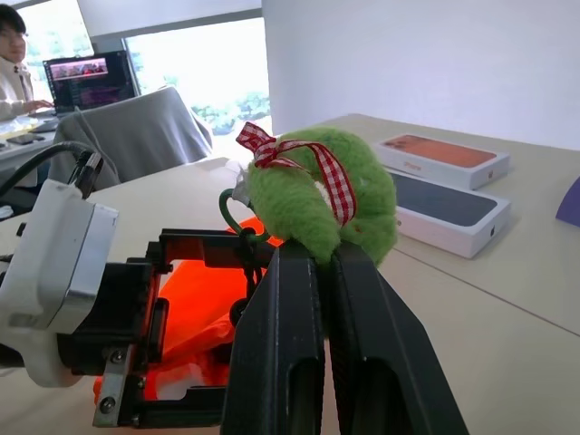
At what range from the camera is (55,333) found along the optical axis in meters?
0.130

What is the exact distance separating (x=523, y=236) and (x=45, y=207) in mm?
394

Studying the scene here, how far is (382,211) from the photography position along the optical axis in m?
0.108

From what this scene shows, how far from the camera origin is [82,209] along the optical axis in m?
0.132

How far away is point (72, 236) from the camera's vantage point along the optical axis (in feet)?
0.409

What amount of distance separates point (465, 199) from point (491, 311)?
5.55 inches

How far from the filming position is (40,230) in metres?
0.116

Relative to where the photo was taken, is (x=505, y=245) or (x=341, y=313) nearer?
(x=341, y=313)

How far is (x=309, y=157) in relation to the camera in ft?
0.343

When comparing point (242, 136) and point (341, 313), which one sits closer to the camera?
point (341, 313)

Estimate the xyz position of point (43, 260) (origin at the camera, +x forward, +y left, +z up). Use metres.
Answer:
(0.113, 0.078, -0.014)

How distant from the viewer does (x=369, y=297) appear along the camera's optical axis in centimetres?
6.7

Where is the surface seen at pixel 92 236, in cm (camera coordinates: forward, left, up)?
(13.3, 7.2, -0.8)

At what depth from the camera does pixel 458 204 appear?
1.221 feet

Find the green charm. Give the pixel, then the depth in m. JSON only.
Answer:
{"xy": [317, 194], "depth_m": 0.093}

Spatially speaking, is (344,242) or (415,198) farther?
(415,198)

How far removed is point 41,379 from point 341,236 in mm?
129

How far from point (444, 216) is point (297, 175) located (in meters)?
0.300
